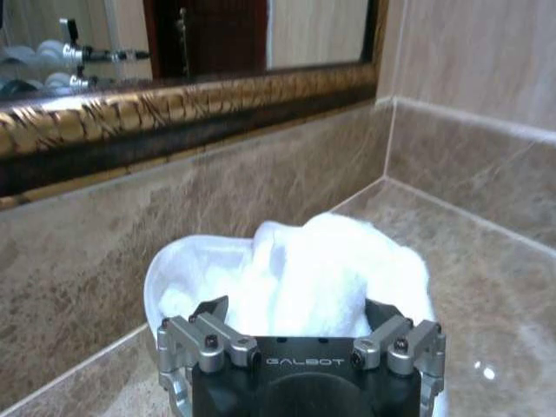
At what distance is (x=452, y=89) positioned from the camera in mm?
465

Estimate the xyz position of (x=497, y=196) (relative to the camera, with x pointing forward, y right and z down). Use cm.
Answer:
(43.8, 33.6, -1.7)

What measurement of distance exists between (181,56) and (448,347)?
1.030m

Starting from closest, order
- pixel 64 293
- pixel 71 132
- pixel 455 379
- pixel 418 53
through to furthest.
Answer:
pixel 71 132 < pixel 64 293 < pixel 455 379 < pixel 418 53

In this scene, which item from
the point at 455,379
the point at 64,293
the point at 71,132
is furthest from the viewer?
the point at 455,379

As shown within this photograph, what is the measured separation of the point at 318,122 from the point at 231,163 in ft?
0.442

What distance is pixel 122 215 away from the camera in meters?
0.230

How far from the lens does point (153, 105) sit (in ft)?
0.715

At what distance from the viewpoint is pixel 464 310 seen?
31.7cm

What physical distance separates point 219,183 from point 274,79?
0.098 meters

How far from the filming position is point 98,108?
196 mm

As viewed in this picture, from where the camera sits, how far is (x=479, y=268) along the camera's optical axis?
1.224 ft

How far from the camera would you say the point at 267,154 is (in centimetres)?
32.0

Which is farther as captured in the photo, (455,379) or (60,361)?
(455,379)

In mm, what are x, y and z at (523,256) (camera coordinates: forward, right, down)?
(393, 338, 48)

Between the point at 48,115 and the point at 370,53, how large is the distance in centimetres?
38.7

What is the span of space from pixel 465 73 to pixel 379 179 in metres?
0.184

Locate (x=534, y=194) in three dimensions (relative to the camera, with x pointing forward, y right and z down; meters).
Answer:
(0.406, 0.365, -0.018)

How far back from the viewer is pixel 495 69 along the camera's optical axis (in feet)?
1.382

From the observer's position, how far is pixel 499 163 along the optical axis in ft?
1.407

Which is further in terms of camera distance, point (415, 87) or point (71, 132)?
point (415, 87)

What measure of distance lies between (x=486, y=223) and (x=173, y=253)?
46.8cm
